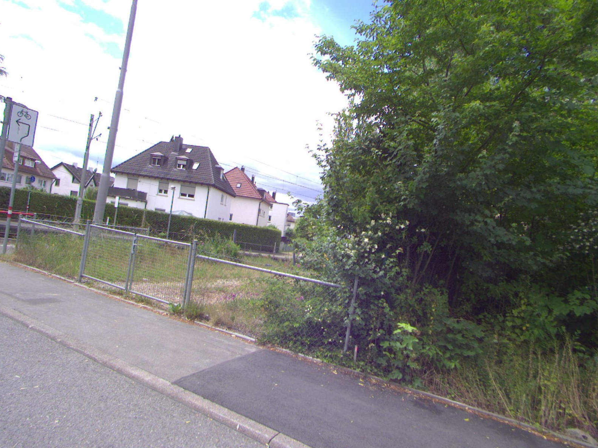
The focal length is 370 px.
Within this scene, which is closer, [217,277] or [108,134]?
[217,277]

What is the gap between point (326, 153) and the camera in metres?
4.67

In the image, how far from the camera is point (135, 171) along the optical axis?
1592 inches

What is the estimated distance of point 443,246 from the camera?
507 centimetres

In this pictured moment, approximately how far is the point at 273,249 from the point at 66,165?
52756 mm

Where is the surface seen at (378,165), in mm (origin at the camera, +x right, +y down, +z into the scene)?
(1151, -817, 5499)

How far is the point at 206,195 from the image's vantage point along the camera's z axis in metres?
40.0

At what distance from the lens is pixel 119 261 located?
9314 mm

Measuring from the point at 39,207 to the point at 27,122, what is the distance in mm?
21291

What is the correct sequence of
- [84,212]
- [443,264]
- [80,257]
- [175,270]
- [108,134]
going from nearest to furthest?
[443,264]
[80,257]
[175,270]
[108,134]
[84,212]

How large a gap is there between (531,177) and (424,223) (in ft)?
5.65

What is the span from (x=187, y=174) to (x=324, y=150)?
38.6 m

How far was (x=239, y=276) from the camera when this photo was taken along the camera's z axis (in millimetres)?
11166

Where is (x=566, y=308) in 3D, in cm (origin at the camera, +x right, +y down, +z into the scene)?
(313, 96, 449)

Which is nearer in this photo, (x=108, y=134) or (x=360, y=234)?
(x=360, y=234)

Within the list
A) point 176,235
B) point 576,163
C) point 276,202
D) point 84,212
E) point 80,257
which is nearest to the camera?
point 576,163

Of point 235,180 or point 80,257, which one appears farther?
point 235,180

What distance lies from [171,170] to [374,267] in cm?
4033

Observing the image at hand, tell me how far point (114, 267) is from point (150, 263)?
1264 mm

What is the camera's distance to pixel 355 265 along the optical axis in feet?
14.9

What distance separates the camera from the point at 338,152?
5.08 m

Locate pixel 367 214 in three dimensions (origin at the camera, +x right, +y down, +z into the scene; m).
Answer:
(0.85, -0.12, 4.68)

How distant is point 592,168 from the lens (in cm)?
444
